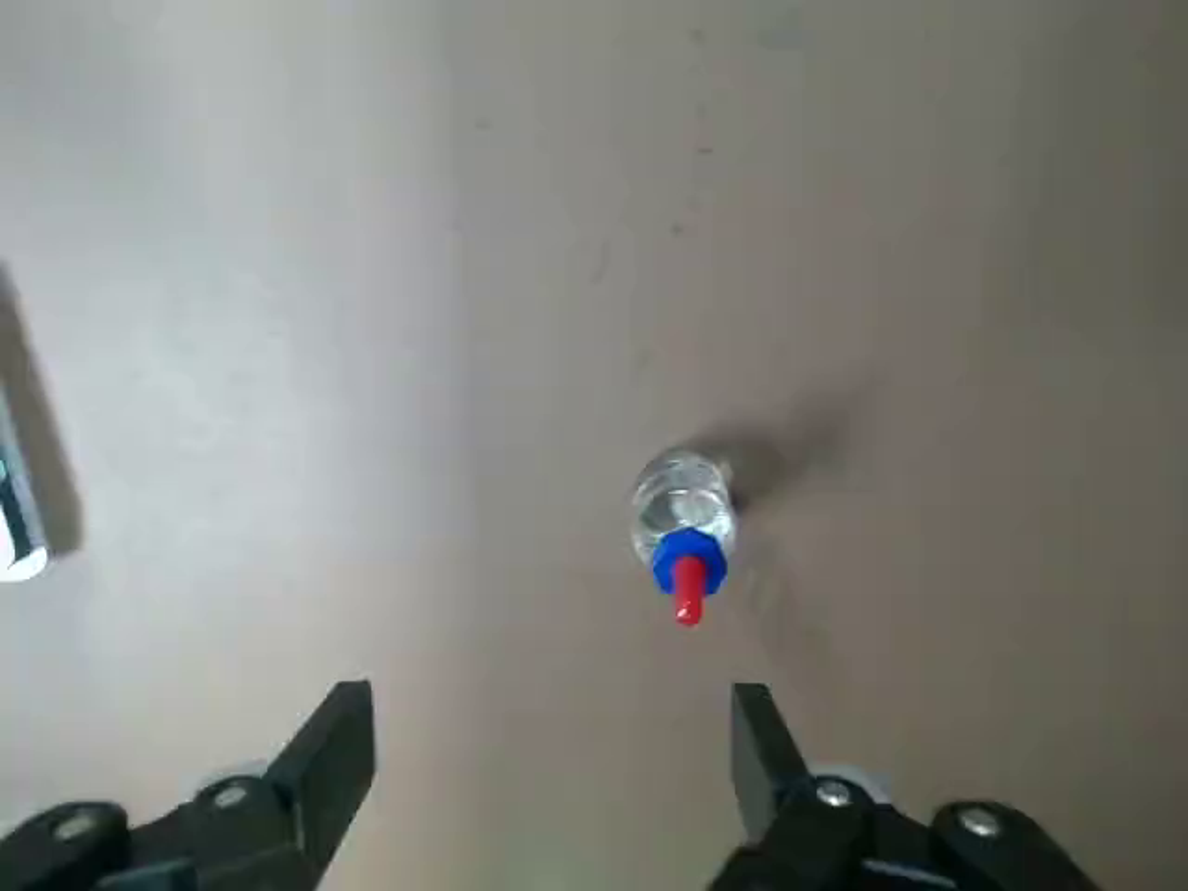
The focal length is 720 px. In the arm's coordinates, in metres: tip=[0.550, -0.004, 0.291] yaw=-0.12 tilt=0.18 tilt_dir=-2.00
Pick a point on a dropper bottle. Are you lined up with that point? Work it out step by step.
Dropper bottle: at (687, 516)
Going straight down, the gripper lands at: (610, 402)
Error right in the picture: about 0.042 m
Error up in the picture: about -0.042 m
Picture right, in the arm's axes = (cos(yaw), sin(yaw)) = (cos(-0.12), sin(-0.12)) = (0.993, -0.120)
Picture up, in the arm's axes = (-sin(yaw), cos(yaw)) = (0.120, 0.993)
Move = error right * picture right + error up * picture up = 0.042 * (0.993, -0.120) + (-0.042) * (0.120, 0.993) = (0.037, -0.047) m
Target = tip + move = (0.550, -0.004) + (0.037, -0.047) = (0.587, -0.051) m
Length of the move = sqrt(0.037^2 + (-0.047)^2) = 0.060 m
Lined up (within 0.02 m)? 0.060 >= 0.02, so no
